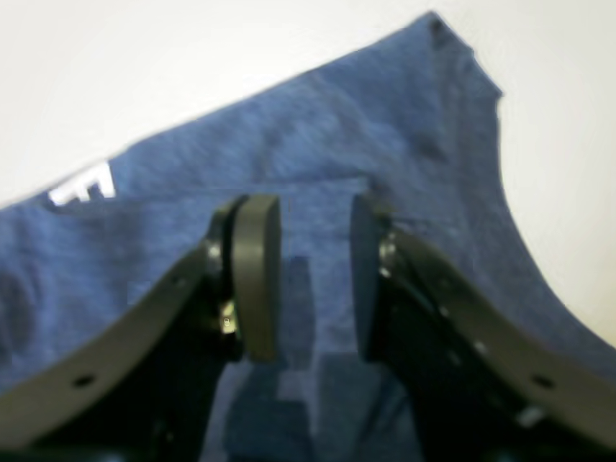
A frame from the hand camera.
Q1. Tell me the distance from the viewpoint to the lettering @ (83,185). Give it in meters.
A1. 0.182

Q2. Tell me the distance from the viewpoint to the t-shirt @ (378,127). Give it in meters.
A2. 0.167

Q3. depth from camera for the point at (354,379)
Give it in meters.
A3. 0.146

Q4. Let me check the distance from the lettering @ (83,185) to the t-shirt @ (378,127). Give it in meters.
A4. 0.132

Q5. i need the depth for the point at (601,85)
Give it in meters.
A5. 0.168

